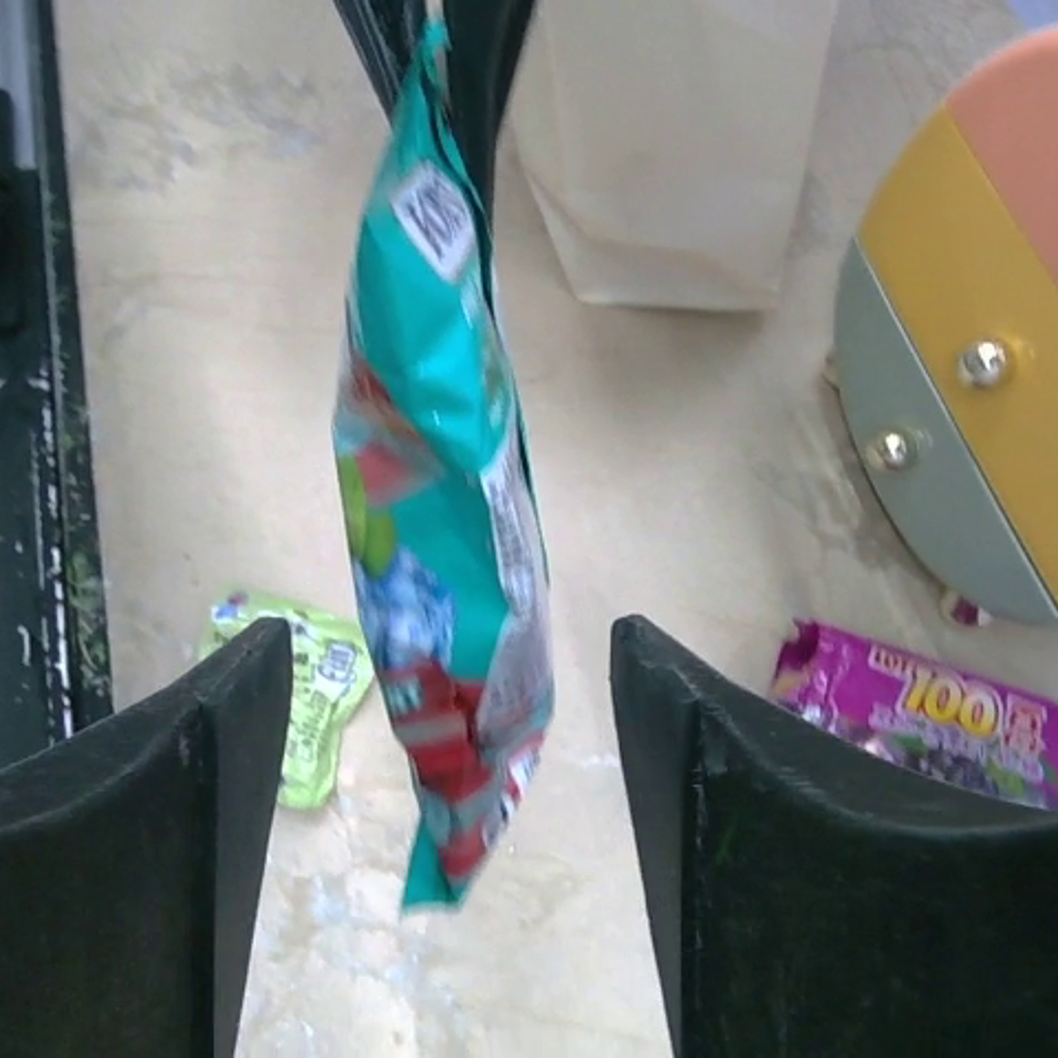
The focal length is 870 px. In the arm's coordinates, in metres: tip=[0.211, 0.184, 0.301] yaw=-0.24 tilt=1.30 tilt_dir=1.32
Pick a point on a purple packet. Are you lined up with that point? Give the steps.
Purple packet: at (984, 737)
Going straight down, the gripper lands at: (450, 658)
Gap right in the picture: about 0.236 m
Gap up in the picture: about 0.024 m (measured parallel to the ground, though from here the point appears below the landing spot)
Picture right, in the arm's axes = (cos(yaw), sin(yaw)) = (cos(-0.24), sin(-0.24)) = (0.971, -0.238)
Picture up, in the arm's axes = (-sin(yaw), cos(yaw)) = (0.238, 0.971)
Move = gap right * picture right + gap up * picture up = 0.236 * (0.971, -0.238) + 0.024 * (0.238, 0.971) = (0.235, -0.033) m
Goal = tip + move = (0.211, 0.184) + (0.235, -0.033) = (0.446, 0.151) m
Distance to move = sqrt(0.235^2 + (-0.033)^2) = 0.237 m
Lined up (within 0.02 m)? 0.237 >= 0.02, so no
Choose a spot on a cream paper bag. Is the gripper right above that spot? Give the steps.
Cream paper bag: at (660, 111)
Going straight down, the gripper lands at: (450, 658)
Gap right in the picture: about 0.100 m
Gap up in the picture: about 0.298 m
Picture right, in the arm's axes = (cos(yaw), sin(yaw)) = (cos(-0.24), sin(-0.24)) = (0.971, -0.238)
Picture up, in the arm's axes = (-sin(yaw), cos(yaw)) = (0.238, 0.971)
Move = gap right * picture right + gap up * picture up = 0.100 * (0.971, -0.238) + 0.298 * (0.238, 0.971) = (0.168, 0.266) m
Goal = tip + move = (0.211, 0.184) + (0.168, 0.266) = (0.379, 0.450) m
Distance to move = sqrt(0.168^2 + 0.266^2) = 0.315 m
Lined up (within 0.02 m)? 0.315 >= 0.02, so no
